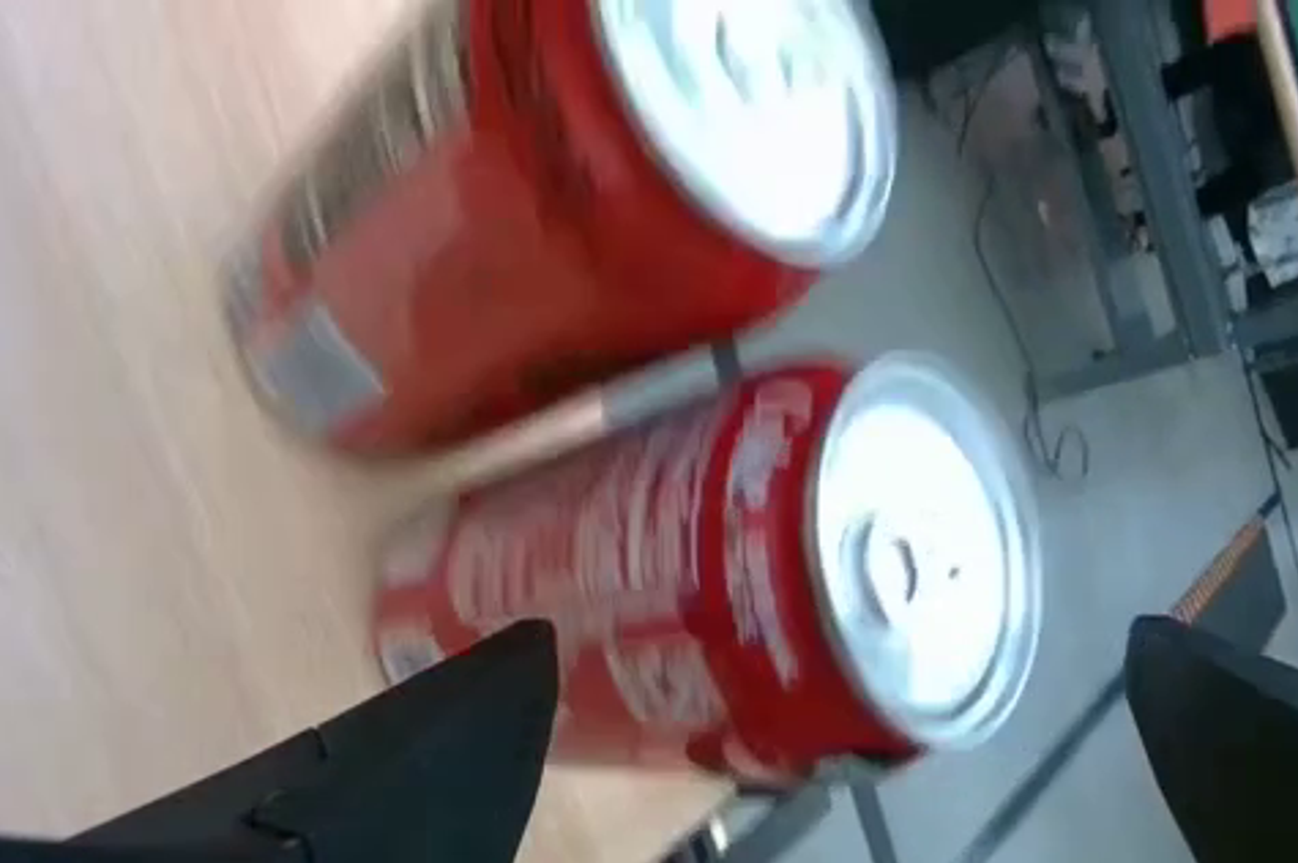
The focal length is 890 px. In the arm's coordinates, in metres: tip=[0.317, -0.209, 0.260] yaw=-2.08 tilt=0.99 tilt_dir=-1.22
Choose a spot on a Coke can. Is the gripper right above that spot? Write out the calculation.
Coke can: pixel (766, 555)
Going straight down, the gripper lands at: (853, 645)
Error right in the picture ≈ -0.010 m
Error up in the picture ≈ 0.010 m
Picture right, in the arm's axes = (cos(yaw), sin(yaw)) = (cos(-2.08), sin(-2.08)) = (-0.487, -0.873)
Picture up, in the arm's axes = (-sin(yaw), cos(yaw)) = (0.873, -0.487)
Move = error right * picture right + error up * picture up = -0.010 * (-0.487, -0.873) + 0.010 * (0.873, -0.487) = (0.014, 0.004) m
Goal = tip + move = (0.317, -0.209) + (0.014, 0.004) = (0.331, -0.205) m
Length of the move = sqrt(0.014^2 + 0.004^2) = 0.015 m
Lined up (within 0.02 m)? 0.015 < 0.02, so yes
